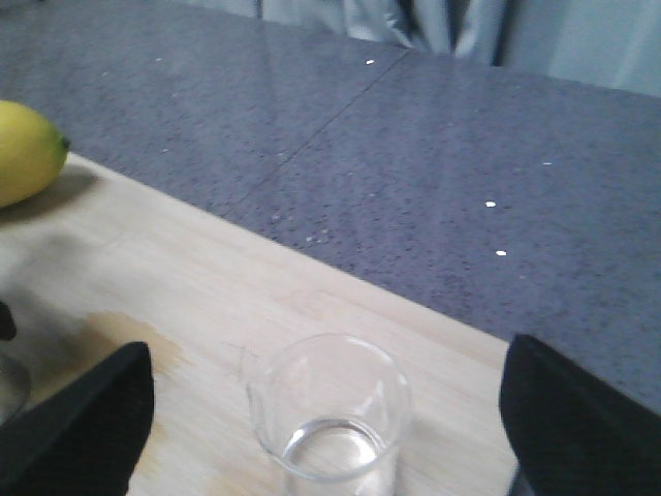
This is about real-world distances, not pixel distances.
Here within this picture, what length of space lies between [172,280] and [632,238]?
28.0 cm

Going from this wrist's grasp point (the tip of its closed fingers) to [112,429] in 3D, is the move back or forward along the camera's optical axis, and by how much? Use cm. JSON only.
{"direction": "back", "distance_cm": 3.4}

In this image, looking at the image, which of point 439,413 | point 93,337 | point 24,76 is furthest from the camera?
point 24,76

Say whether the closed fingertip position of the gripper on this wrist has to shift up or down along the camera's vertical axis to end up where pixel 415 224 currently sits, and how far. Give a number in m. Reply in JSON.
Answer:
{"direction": "up", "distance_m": 0.040}

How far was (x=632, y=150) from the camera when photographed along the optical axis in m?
0.391

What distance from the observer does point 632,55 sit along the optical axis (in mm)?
448

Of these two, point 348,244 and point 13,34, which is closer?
point 348,244

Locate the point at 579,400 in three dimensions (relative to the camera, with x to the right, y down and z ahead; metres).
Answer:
(0.041, 0.027, 0.086)

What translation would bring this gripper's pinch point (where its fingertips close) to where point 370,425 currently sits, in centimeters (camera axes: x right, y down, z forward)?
(1.4, 4.7, 9.4)

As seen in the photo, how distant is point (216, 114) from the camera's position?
45.1cm

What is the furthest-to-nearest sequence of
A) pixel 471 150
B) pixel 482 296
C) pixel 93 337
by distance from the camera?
pixel 471 150 > pixel 482 296 > pixel 93 337

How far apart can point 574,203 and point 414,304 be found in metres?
0.160

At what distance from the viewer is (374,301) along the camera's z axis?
26.3cm

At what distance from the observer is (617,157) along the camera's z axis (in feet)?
1.261

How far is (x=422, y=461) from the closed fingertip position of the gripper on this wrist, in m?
0.108

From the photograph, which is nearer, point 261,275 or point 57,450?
point 57,450

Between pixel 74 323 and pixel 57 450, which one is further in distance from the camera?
pixel 74 323

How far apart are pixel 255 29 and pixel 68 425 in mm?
588

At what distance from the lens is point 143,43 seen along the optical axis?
57.2 cm

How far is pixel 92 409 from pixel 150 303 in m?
0.194

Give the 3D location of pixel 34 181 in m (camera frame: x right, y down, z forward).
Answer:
(-0.182, -0.034, 0.311)

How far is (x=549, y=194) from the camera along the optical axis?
354 millimetres

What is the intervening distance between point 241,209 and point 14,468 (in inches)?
11.43

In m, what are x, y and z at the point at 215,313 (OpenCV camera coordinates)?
(-0.061, 0.039, 0.261)

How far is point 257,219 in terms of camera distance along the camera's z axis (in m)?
0.343

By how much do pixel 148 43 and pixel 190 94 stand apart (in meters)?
0.144

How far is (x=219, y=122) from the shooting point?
0.440m
